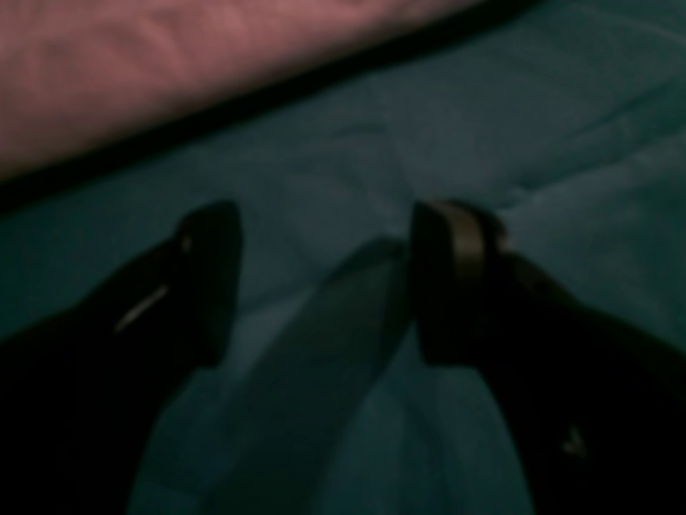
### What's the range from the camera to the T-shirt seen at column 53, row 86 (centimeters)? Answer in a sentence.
That's 10.3 cm.

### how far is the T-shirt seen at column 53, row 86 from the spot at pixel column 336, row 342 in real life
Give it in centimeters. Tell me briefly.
Best guess: 10.8 cm.

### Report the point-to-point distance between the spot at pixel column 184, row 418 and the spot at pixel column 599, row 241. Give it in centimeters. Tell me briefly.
About 15.0 cm.

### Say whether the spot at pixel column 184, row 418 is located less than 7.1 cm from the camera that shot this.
No.

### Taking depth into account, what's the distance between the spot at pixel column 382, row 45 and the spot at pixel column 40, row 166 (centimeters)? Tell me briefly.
Around 10.8 cm, point to point.

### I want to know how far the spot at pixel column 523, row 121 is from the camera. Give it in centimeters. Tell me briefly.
Roughly 12.7 cm from the viewpoint.

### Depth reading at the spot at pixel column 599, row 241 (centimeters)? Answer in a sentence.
I'd say 13.2 cm.

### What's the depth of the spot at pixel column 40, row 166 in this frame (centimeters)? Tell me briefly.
Approximately 11.0 cm.

